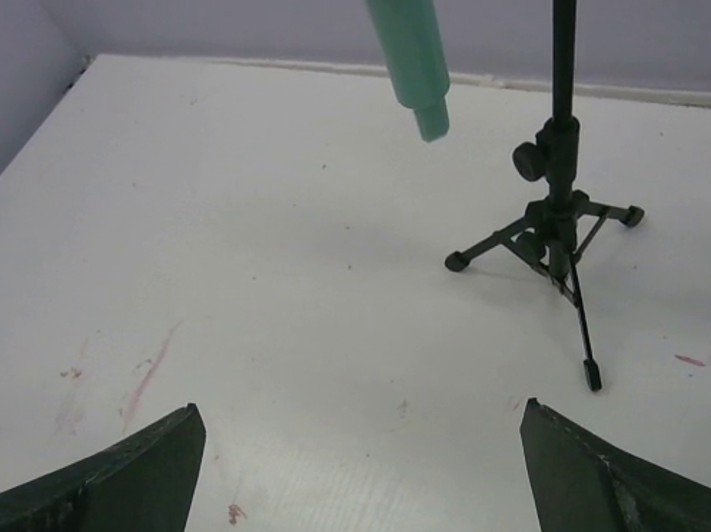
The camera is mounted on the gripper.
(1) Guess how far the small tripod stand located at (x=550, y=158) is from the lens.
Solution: 0.311 m
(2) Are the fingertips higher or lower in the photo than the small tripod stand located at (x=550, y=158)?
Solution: lower
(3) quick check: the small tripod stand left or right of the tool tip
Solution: right
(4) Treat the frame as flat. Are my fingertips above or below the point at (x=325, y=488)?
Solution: above
